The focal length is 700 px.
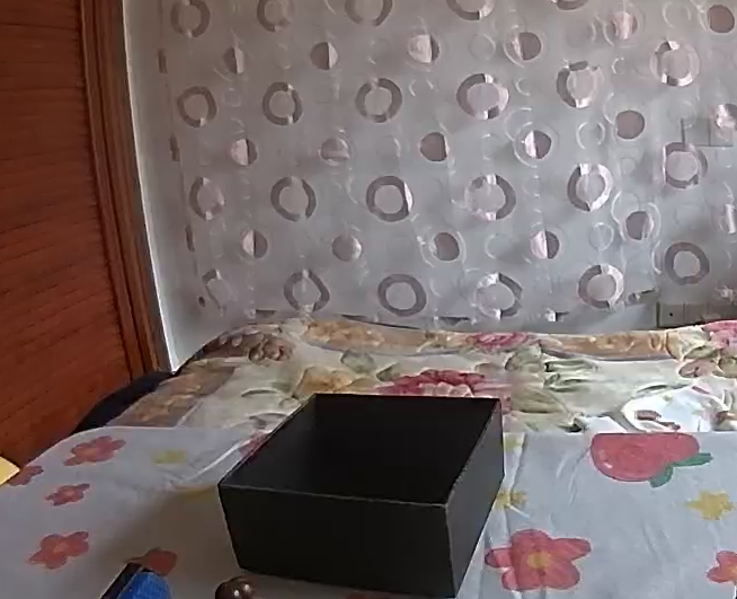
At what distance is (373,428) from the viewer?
44.5 cm

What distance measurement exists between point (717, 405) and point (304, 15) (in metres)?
1.77

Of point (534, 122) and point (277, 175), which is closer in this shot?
point (534, 122)

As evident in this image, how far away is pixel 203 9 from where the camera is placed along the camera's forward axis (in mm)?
2234

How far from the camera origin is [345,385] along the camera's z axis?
1335 millimetres

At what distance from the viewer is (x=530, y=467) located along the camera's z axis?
1.441ft

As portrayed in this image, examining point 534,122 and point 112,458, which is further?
point 534,122

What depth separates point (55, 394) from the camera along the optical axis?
1231 mm

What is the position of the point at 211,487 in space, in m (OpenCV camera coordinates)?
(-0.114, 0.130, 0.472)

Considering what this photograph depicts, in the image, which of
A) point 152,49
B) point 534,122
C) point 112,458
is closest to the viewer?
point 112,458

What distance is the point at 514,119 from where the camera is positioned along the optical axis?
2.10m

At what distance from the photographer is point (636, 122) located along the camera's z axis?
2.00 metres

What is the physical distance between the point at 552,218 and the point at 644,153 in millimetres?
360

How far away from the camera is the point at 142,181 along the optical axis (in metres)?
2.44

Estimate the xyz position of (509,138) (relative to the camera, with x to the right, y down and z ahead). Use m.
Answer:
(0.433, -0.512, 2.115)

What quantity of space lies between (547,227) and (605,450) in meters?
1.79

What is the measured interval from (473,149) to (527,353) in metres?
0.94

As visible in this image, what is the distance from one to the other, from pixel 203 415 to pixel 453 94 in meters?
1.38

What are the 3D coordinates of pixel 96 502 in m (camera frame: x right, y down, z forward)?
(-0.204, 0.142, 0.468)

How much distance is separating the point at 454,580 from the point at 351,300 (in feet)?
6.77

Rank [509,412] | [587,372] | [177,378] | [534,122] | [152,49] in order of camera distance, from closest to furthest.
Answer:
[509,412], [587,372], [177,378], [534,122], [152,49]

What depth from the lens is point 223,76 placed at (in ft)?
7.47

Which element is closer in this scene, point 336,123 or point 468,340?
point 468,340
